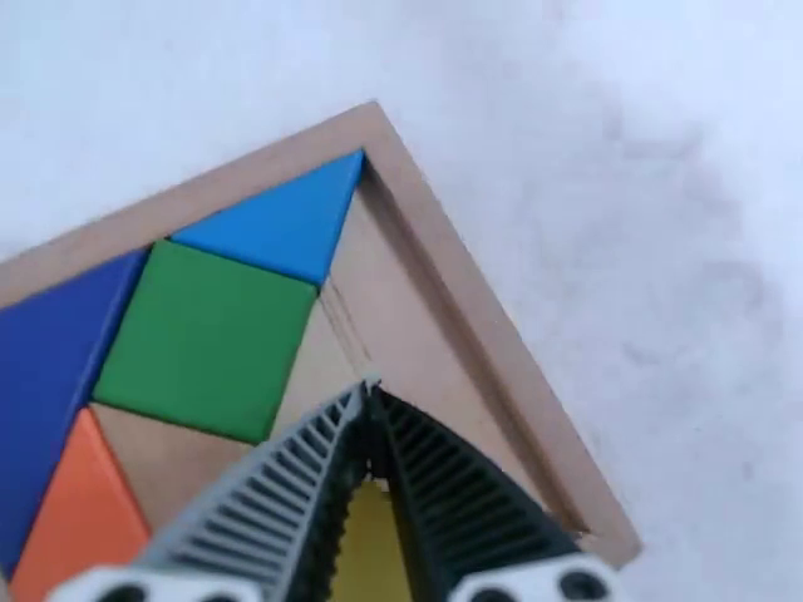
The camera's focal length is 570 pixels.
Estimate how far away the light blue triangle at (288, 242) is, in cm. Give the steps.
Actual size ≈ 2.4 cm
Opposite edges: (265, 190), (304, 278)
Size in pixels = sqrt((304 - 265)^2 + (278 - 190)^2) = 96 px
Distance = focal length * actual size / size in pixels = 570 * 2.4 / 96 = 14.2 cm
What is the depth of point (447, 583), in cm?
7.9
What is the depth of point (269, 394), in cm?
12.6
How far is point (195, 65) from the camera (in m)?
0.146
